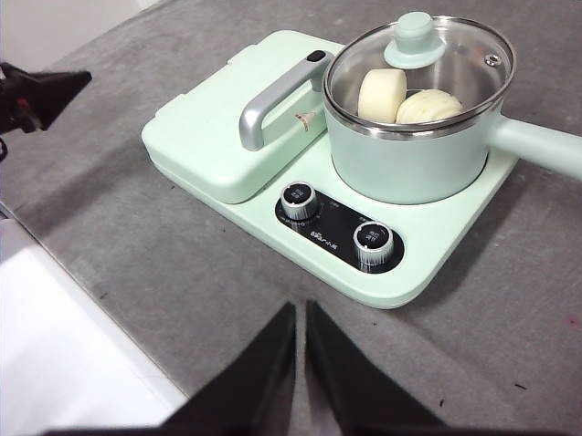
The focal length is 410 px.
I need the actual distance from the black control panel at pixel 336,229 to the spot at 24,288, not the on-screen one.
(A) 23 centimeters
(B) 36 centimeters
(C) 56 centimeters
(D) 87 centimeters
B
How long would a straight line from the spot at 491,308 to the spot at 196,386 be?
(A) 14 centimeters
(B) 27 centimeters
B
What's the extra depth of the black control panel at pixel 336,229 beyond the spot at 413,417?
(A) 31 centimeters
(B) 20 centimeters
A
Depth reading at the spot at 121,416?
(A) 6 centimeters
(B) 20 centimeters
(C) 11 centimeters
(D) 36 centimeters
D
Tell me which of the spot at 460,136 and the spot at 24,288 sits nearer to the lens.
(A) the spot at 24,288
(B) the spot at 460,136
B
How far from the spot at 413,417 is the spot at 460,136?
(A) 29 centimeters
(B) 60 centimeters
A
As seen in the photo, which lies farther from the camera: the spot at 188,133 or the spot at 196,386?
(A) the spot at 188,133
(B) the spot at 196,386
A
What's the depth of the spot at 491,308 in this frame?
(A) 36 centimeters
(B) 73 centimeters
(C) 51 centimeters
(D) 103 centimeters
A
